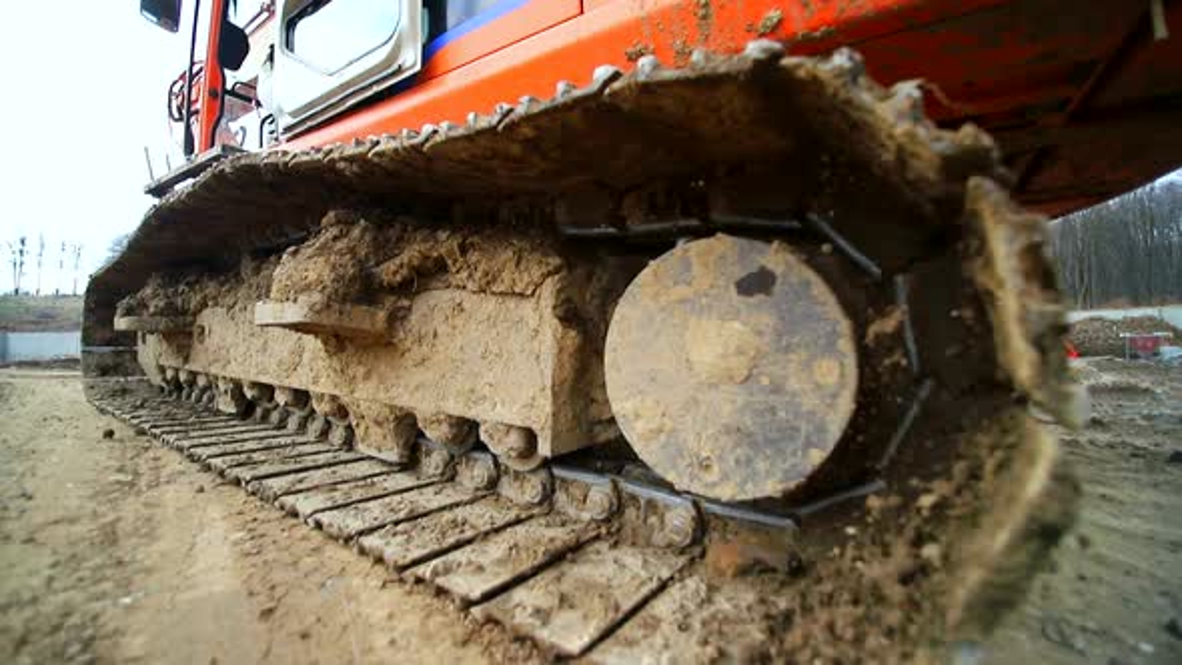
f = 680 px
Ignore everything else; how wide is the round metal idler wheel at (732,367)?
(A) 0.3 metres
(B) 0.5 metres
B
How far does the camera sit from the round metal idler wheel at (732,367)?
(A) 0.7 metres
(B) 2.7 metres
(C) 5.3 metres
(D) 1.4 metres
D
